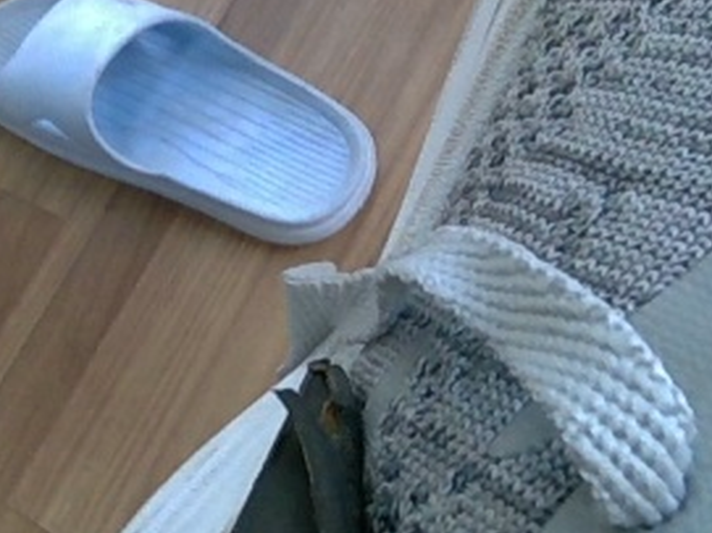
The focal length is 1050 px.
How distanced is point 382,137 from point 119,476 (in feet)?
0.75

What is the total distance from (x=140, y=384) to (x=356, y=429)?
1.593ft

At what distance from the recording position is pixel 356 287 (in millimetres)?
96

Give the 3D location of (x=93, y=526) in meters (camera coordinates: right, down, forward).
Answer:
(-0.135, 0.132, 0.538)

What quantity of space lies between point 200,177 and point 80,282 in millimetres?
91

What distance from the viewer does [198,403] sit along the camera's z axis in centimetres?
54.9

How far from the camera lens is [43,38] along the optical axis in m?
0.57

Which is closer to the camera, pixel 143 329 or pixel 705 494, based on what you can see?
pixel 705 494

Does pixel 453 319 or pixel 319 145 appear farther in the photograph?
pixel 319 145

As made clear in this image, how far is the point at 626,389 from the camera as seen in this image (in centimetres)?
7.0

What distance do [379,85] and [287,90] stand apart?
0.06m

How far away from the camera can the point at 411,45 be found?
0.60 m

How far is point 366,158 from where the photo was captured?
564 mm

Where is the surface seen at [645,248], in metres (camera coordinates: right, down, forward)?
(0.021, -0.001, 0.079)

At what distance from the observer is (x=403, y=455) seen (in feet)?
0.27

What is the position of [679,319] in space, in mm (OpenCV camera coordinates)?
(22, 3, 74)

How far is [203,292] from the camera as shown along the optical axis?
1.857 ft

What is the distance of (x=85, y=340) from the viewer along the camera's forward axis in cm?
56.8

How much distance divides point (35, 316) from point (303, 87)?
0.639 feet

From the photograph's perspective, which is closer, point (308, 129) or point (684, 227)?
point (684, 227)
